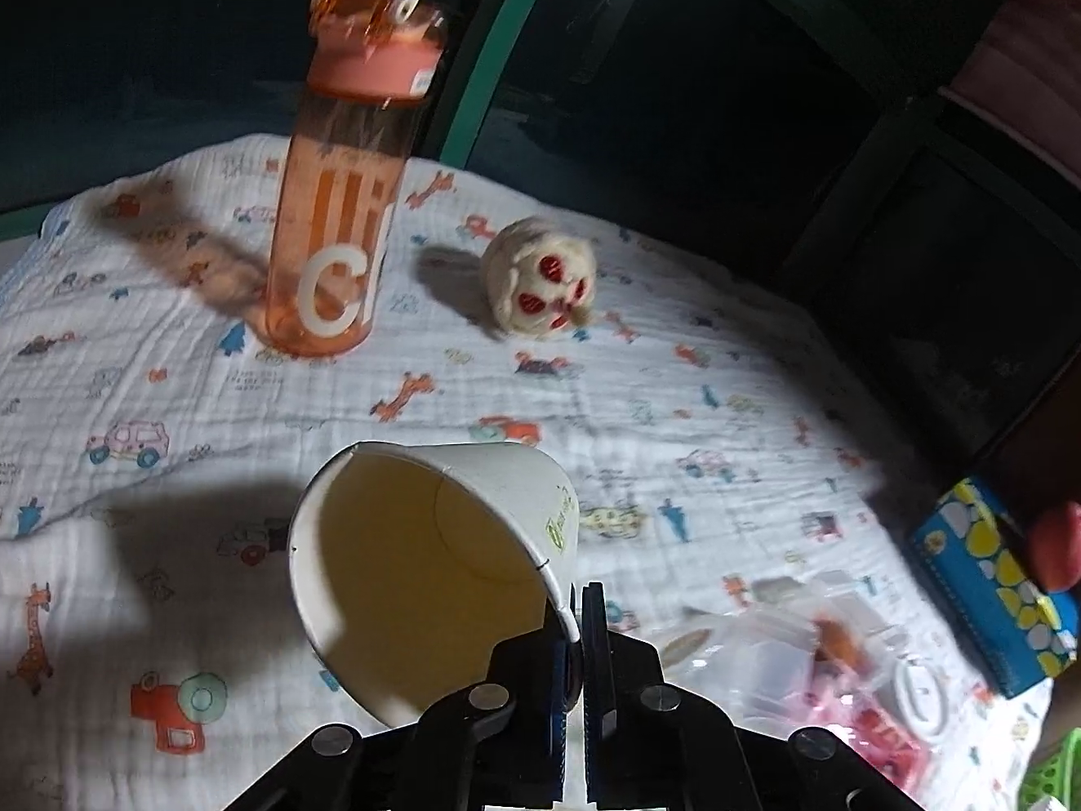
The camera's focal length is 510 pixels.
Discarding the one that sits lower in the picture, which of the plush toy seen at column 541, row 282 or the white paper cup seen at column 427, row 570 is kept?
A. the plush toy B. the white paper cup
A.
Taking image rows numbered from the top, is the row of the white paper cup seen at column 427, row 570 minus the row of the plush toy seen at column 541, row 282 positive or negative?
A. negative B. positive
B.
